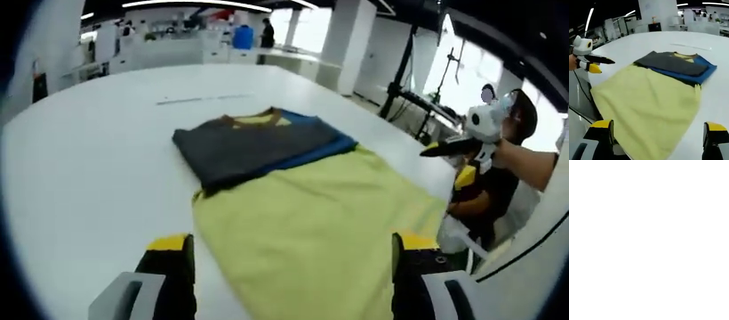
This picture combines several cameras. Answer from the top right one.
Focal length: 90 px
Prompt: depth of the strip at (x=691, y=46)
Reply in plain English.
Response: Looking through the camera, the strip at (x=691, y=46) is about 19.8 inches away.

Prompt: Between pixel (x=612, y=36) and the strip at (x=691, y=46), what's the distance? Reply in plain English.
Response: The direct distance between pixel (x=612, y=36) and the strip at (x=691, y=46) works out to 221.5 inches.

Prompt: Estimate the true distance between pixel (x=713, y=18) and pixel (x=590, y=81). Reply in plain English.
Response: A string stretched from pixel (x=713, y=18) to pixel (x=590, y=81) would measure 255.2 inches.

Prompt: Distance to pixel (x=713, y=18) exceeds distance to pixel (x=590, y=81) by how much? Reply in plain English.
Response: Behind pixel (x=590, y=81), at a greater camera distance, sits pixel (x=713, y=18), by 128.0 inches.

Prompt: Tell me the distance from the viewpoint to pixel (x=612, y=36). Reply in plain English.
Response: The camera sees pixel (x=612, y=36) at a depth of 193.7 inches.

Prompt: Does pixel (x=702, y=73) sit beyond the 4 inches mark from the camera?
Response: yes

